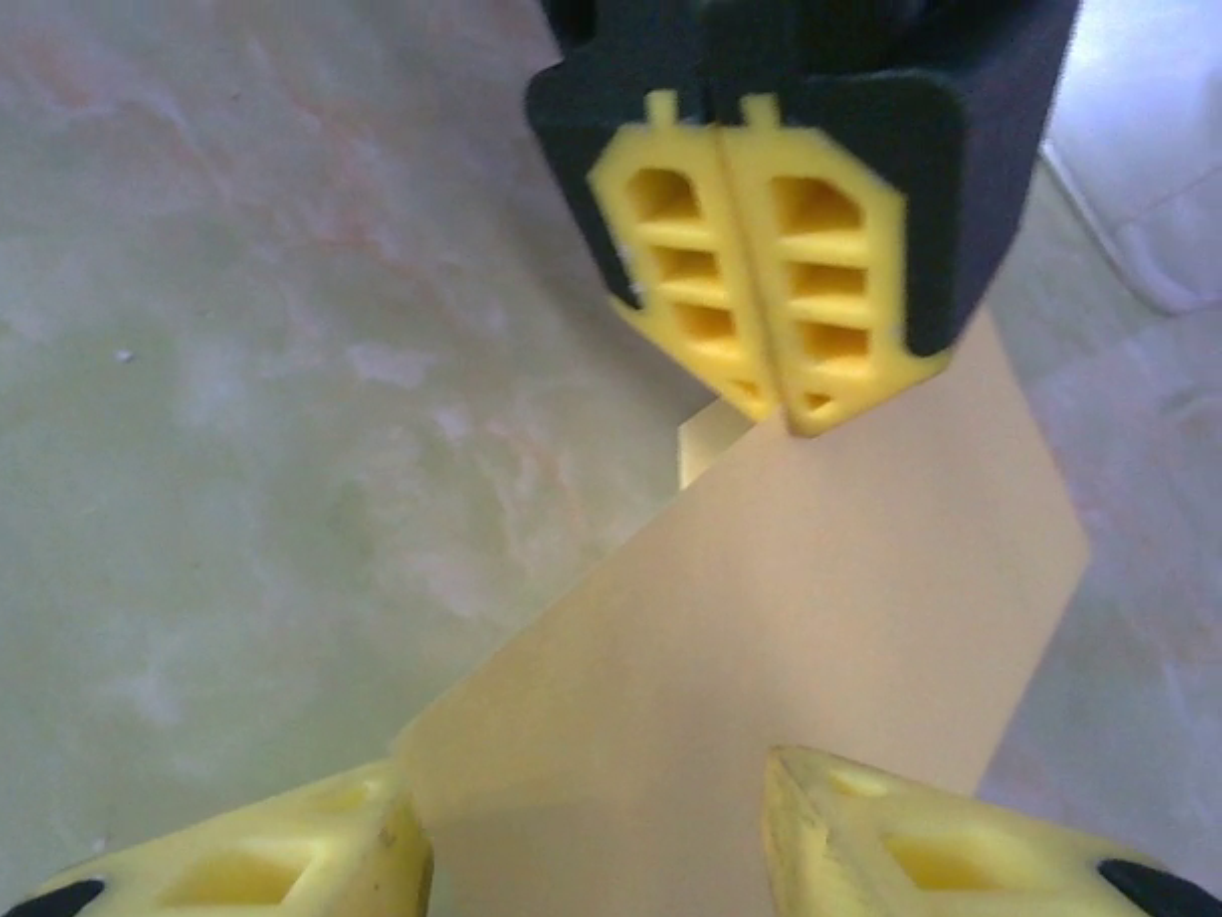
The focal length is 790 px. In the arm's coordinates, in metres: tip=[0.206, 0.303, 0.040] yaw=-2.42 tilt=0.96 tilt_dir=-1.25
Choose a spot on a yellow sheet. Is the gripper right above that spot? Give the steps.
Yellow sheet: at (821, 604)
Spot straight below the gripper: (568, 793)
Offset right in the picture ≈ 0.053 m
Offset up in the picture ≈ 0.032 m
Picture right, in the arm's axes = (cos(yaw), sin(yaw)) = (cos(-2.42), sin(-2.42)) = (-0.751, -0.661)
Picture up, in the arm's axes = (-sin(yaw), cos(yaw)) = (0.661, -0.751)
Move = offset right × picture right + offset up × picture up = 0.053 × (-0.751, -0.661) + 0.032 × (0.661, -0.751) = (-0.019, -0.059) m
Goal = tip + move = (0.206, 0.303) + (-0.019, -0.059) = (0.187, 0.244) m
Distance to move = √((-0.019)² + (-0.059)²) = 0.062 m
Lined up (within 0.02 m)? 0.062 ≥ 0.02, so no
